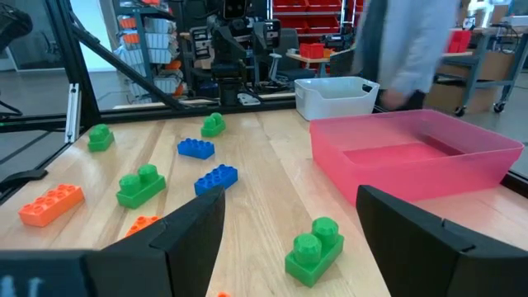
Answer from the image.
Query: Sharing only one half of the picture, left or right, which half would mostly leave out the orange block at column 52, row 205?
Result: right
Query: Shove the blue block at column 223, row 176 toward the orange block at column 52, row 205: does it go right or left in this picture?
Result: left
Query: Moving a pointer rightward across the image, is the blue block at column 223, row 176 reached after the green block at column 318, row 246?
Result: no
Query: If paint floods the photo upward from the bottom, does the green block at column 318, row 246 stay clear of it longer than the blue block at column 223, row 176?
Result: no
